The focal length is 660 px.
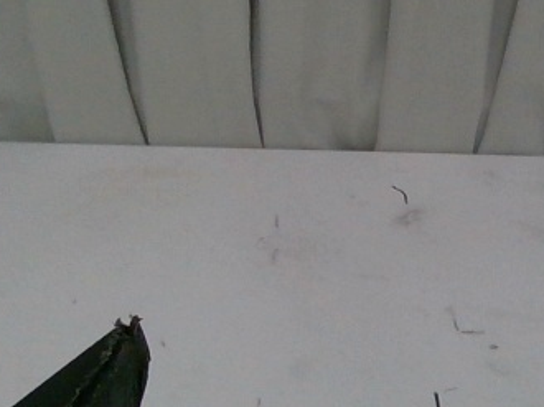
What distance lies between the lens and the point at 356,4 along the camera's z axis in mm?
593

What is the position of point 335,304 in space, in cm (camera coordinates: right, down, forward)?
(4.8, 7.5, 49.2)

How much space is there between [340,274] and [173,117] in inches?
10.52

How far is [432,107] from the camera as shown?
65.1 cm

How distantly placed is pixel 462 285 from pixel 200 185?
271 millimetres

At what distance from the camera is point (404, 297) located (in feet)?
1.630

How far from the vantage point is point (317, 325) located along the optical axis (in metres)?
0.474

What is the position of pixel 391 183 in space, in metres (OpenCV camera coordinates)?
(0.118, -0.020, 0.642)

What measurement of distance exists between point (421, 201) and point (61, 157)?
0.368 metres

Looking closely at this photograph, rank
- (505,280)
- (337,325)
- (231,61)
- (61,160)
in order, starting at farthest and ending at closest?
1. (61,160)
2. (231,61)
3. (505,280)
4. (337,325)

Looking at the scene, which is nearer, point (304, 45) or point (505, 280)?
point (505, 280)

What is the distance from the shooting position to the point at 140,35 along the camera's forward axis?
627 mm

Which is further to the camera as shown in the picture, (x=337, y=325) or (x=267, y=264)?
(x=267, y=264)

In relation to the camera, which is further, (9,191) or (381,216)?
(9,191)

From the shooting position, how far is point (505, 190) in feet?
2.052

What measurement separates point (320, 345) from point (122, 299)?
15.5cm

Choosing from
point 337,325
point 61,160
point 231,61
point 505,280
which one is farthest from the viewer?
point 61,160

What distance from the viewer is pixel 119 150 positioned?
0.707m

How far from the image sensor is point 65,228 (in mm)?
588

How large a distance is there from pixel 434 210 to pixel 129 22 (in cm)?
33.4

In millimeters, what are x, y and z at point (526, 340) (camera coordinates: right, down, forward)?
(181, 98, 452)

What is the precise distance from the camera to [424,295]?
19.60 inches

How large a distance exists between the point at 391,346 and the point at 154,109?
361mm
